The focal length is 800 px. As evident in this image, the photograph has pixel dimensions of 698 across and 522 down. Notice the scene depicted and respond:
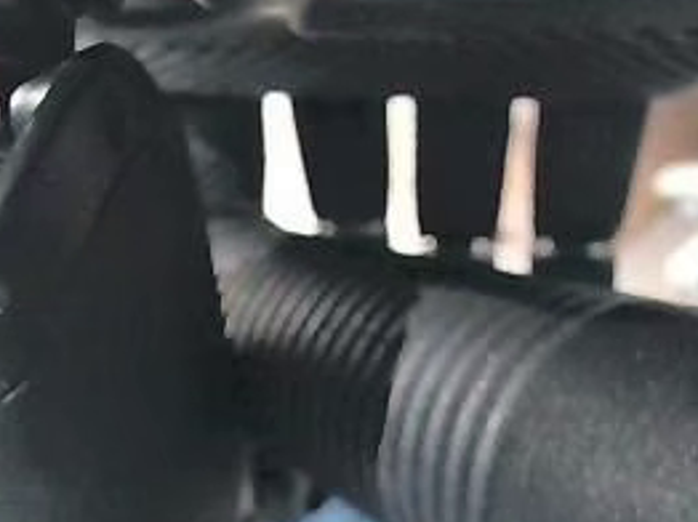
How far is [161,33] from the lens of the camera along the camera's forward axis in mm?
84

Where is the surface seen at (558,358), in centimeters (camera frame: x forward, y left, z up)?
(7.9, -2.1, -1.0)

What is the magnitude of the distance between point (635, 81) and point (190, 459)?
61 millimetres

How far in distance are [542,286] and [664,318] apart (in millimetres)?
14

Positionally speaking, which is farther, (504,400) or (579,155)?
(579,155)

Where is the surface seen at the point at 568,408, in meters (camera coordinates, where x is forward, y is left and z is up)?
(0.076, -0.021, -0.014)

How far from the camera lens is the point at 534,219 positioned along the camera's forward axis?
0.414 ft

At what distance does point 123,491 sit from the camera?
0.236 ft

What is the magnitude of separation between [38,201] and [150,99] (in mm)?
18

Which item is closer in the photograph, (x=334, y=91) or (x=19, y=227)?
(x=19, y=227)

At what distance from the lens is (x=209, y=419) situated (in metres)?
0.09

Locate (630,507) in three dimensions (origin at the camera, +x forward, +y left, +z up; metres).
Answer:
(0.068, -0.025, -0.022)

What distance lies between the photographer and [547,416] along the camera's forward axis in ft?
0.25

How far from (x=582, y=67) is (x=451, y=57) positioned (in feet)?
0.04

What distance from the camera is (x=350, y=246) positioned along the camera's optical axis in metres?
0.11

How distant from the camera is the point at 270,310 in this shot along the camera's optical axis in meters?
0.10

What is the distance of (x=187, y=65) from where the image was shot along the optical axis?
0.09 m

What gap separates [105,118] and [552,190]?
0.245ft

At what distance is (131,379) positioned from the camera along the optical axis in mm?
72
